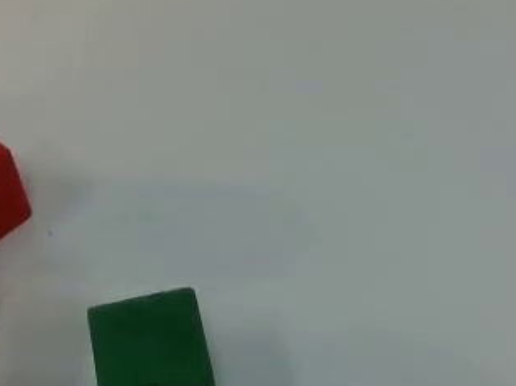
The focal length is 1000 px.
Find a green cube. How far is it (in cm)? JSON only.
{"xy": [152, 368], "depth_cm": 42.2}
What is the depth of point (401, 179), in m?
0.540
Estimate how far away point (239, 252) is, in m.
0.516
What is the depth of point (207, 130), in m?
0.566
